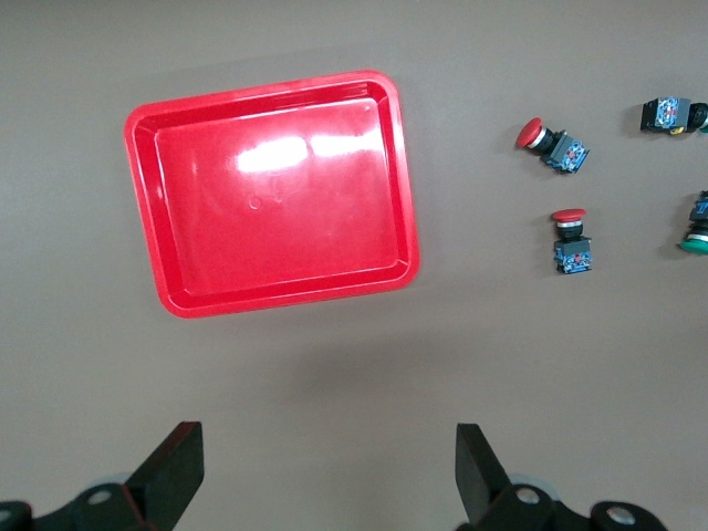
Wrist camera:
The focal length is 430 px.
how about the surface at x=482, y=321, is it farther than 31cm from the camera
yes
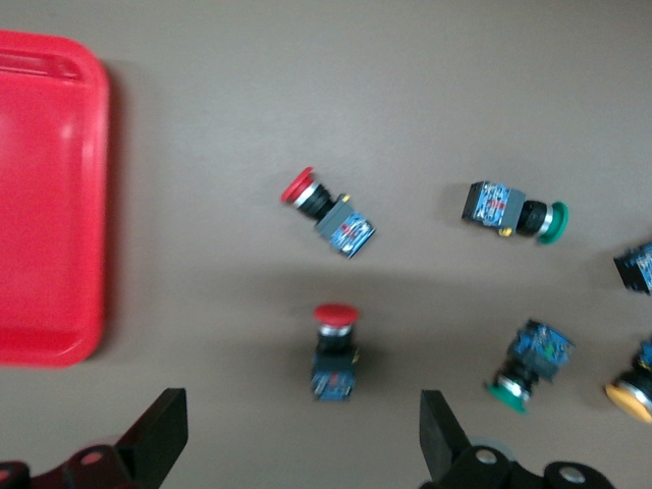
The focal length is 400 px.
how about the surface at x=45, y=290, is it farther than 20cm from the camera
yes
